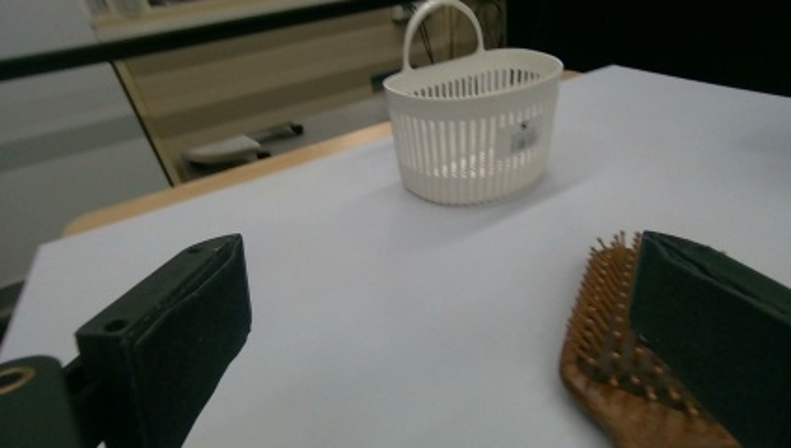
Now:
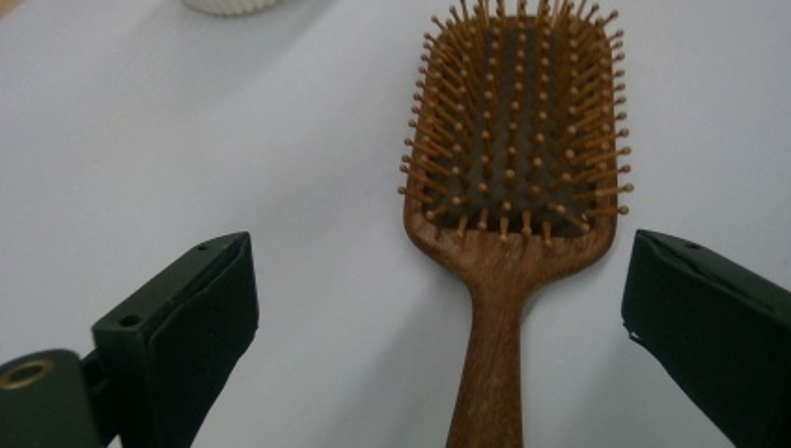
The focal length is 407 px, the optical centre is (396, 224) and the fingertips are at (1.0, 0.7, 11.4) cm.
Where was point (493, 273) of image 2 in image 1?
[638, 428]
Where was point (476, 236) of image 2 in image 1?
[622, 395]
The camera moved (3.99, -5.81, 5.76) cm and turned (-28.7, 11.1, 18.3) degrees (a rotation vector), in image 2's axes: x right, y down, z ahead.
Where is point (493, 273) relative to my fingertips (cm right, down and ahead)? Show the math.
Same point in image 1: (638, 428)
Lens distortion: small
With the camera's turn undone = (638, 428) rotated by (28.7, -11.1, -18.3) degrees = (543, 144)
Parallax in y = 144 - 273 = -129 px
Pixels from centre = 144 - 224 = -80 px
Depth = (focal length · move down - pixels from centre · move ahead) / parallax = (407 · (-5.81) - (-80) · 5.76) / (-129) = (-2364.67 - (-460.8)) / (-129) = -1903.87 / (-129) = 14.8 cm
Right of the camera = (x - centre x) · depth / focal length = (493 - 396) · 14.8 / 407 = 3.5 cm
Down from the camera = (y - centre y) · depth / focal length = (273 - 224) · 14.8 / 407 = 1.8 cm
From the fingertips = (right, down, depth) - fingertips = (3.5, 1.8, 14.8) - (1.0, 0.7, 11.4) = (2.5, 1.1, 3.4) cm
Is that point where the fingertips would close? no
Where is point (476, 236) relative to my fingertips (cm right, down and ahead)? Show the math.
Same point in image 1: (622, 395)
Lens distortion: small
With the camera's turn undone = (622, 395) rotated by (28.7, -11.1, -18.3) degrees = (528, 122)
Parallax in y = 122 - 236 = -114 px
Pixels from centre = 122 - 224 = -102 px
Depth = (focal length · move down - pixels from centre · move ahead) / parallax = (407 · (-5.81) - (-102) · 5.76) / (-114) = (-2364.67 - (-587.52)) / (-114) = -1777.15 / (-114) = 15.6 cm
Right of the camera = (x - centre x) · depth / focal length = (476 - 396) · 15.6 / 407 = 3.1 cm
Down from the camera = (y - centre y) · depth / focal length = (236 - 224) · 15.6 / 407 = 0.5 cm
From the fingertips = (right, down, depth) - fingertips = (3.1, 0.5, 15.6) - (1.0, 0.7, 11.4) = (2.1, -0.2, 4.2) cm
Is that point where the fingertips would close? no
